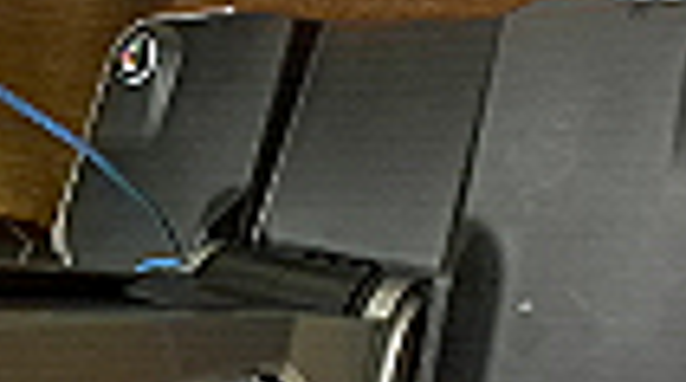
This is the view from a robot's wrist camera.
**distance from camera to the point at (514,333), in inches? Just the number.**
16.1

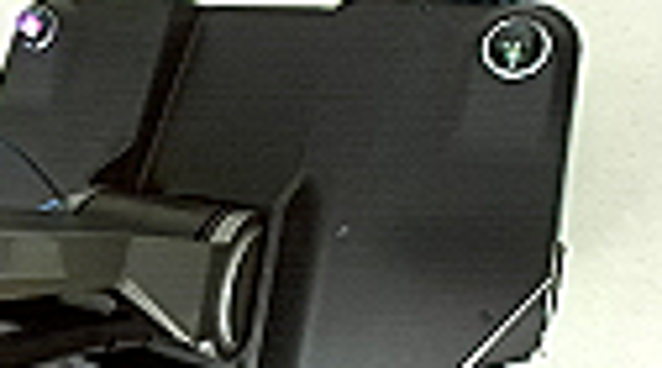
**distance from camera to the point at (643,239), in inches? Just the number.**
24.5

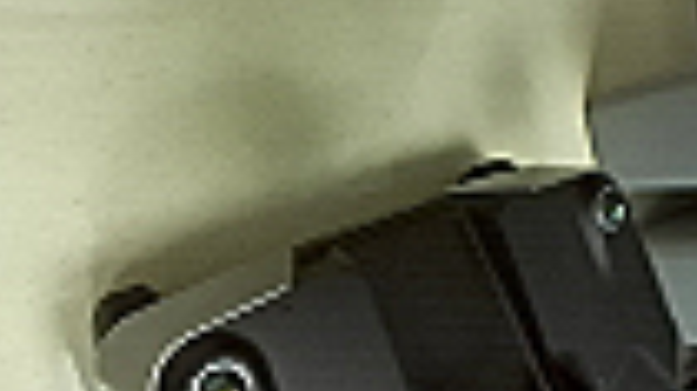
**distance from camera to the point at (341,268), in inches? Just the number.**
23.6

